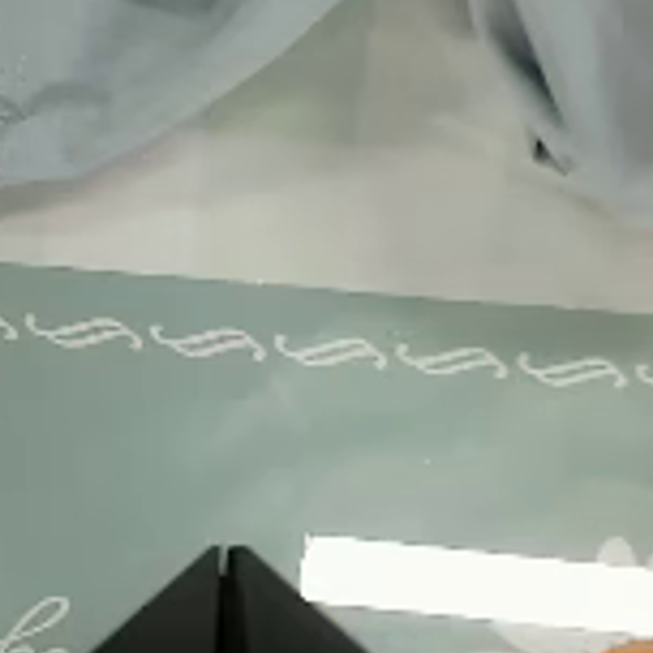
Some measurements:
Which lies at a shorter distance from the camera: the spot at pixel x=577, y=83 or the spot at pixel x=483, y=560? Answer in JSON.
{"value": "spot at pixel x=577, y=83"}

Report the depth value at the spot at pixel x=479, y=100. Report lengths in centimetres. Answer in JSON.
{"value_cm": 28.1}

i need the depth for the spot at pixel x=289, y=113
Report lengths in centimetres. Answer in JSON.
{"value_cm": 27.4}

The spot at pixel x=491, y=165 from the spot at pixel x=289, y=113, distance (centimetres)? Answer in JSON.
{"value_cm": 6.0}

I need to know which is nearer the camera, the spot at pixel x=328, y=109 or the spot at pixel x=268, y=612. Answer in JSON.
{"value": "spot at pixel x=268, y=612"}

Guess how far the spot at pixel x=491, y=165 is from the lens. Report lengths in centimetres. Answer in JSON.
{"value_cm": 28.9}

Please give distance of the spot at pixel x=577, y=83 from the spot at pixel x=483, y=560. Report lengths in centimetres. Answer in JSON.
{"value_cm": 16.0}

